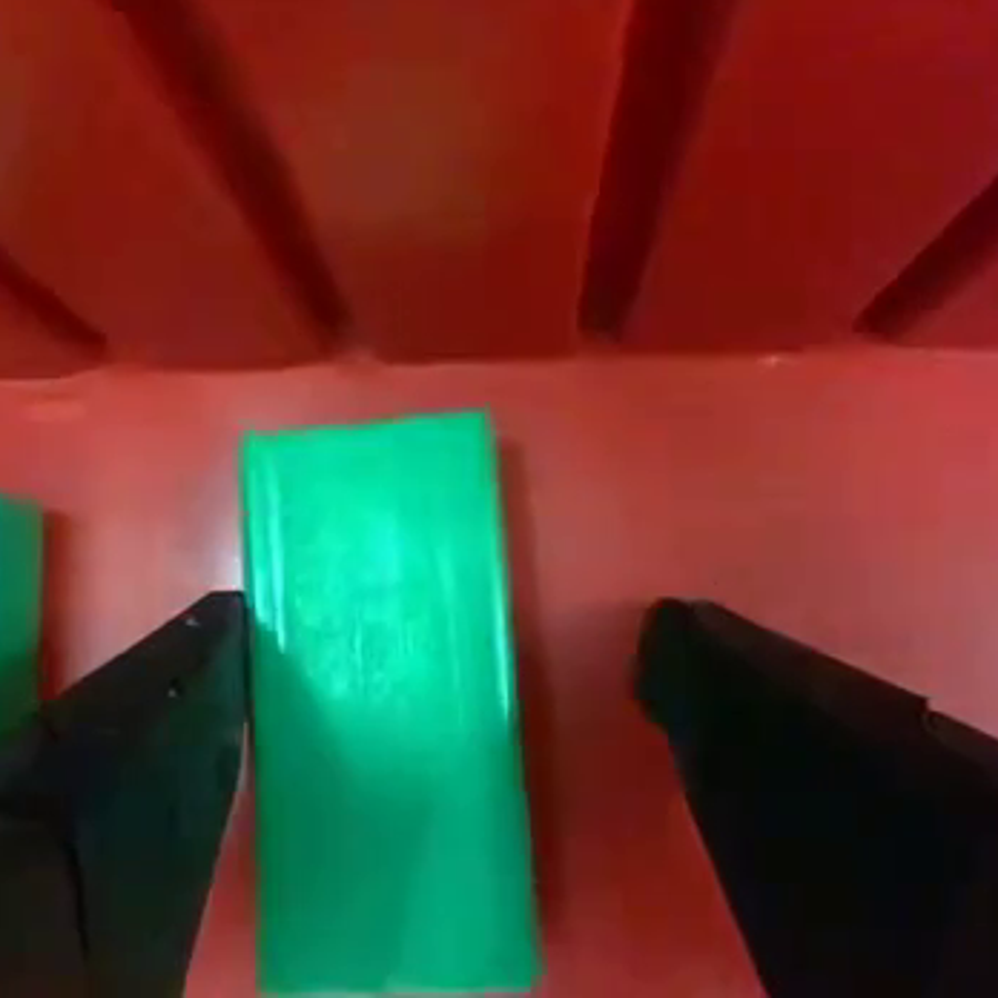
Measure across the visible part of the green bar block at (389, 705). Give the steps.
Physical size ≈ 2.7 cm
Opposite edges: (253, 710), (514, 701)
Apparent size = √((514 − 253)² + (710 − 701)²) = 261 px
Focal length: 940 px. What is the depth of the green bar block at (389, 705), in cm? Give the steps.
Depth = focal length × physical size / apparent size = 940 × 2.7 / 261 = 9.7 cm
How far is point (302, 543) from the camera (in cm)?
10.2
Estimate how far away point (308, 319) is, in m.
0.11
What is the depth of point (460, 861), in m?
0.09
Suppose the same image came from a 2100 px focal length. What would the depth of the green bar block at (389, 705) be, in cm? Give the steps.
Depth = focal length × physical size / apparent size = 2100 × 2.7 / 261 = 21.7 cm
